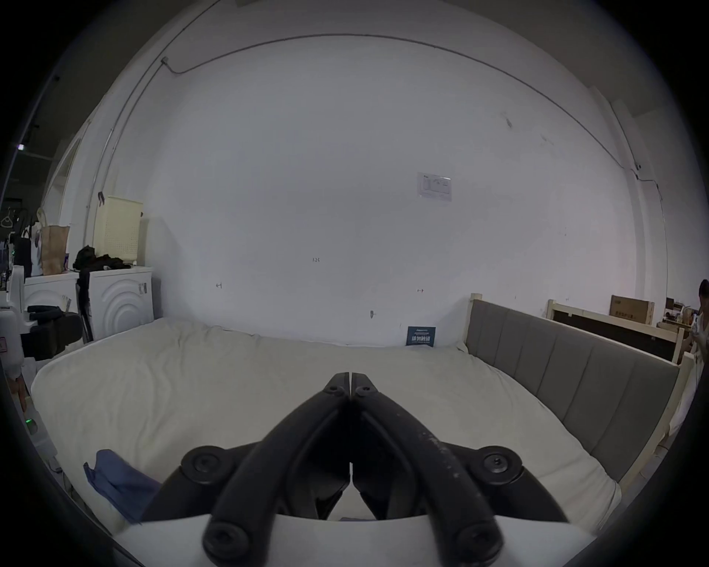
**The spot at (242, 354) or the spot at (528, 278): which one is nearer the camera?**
the spot at (242, 354)

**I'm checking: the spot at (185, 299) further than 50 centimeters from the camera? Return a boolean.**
true

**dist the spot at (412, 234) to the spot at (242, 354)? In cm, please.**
109.0 centimeters

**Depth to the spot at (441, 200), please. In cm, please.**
114.1 centimeters

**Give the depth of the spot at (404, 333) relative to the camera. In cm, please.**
119.8 centimeters

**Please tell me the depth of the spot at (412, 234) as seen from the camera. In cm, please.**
115.7 centimeters

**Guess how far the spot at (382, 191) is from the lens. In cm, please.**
113.7 centimeters

